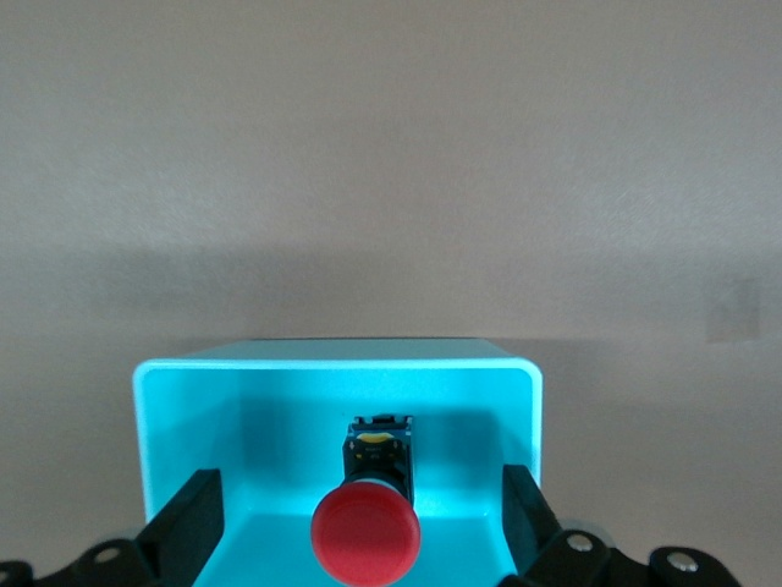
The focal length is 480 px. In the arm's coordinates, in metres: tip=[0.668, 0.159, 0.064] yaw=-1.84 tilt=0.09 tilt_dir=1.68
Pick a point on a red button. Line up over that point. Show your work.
Red button: pixel (367, 532)
Going straight down, the gripper lands at: (365, 475)
Offset right in the image ~ 0.001 m
Offset up in the image ~ -0.015 m
Image right, in the arm's axes = (cos(yaw), sin(yaw)) = (cos(-1.84), sin(-1.84)) = (-0.266, -0.964)
Image up, in the arm's axes = (-sin(yaw), cos(yaw)) = (0.964, -0.266)
Move = offset right * image right + offset up * image up = 0.001 * (-0.266, -0.964) + (-0.015) * (0.964, -0.266) = (-0.015, 0.003) m
Goal = tip + move = (0.668, 0.159) + (-0.015, 0.003) = (0.653, 0.162) m
Length of the move = sqrt((-0.015)**2 + 0.003**2) = 0.015 m
Lined up before moving (within 0.02 m)? 0.015 < 0.02, so yes
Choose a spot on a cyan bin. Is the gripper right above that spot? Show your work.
Cyan bin: pixel (331, 365)
Going straight down, the gripper lands at: (365, 475)
Offset right in the image ~ -0.012 m
Offset up in the image ~ 0.039 m
Image right, in the arm's axes = (cos(yaw), sin(yaw)) = (cos(-1.84), sin(-1.84)) = (-0.266, -0.964)
Image up, in the arm's axes = (-sin(yaw), cos(yaw)) = (0.964, -0.266)
Move = offset right * image right + offset up * image up = -0.012 * (-0.266, -0.964) + 0.039 * (0.964, -0.266) = (0.041, 0.001) m
Goal = tip + move = (0.668, 0.159) + (0.041, 0.001) = (0.709, 0.160) m
Length of the move = sqrt(0.041**2 + 0.001**2) = 0.041 m
Lined up (within 0.02 m)? 0.041 >= 0.02, so no
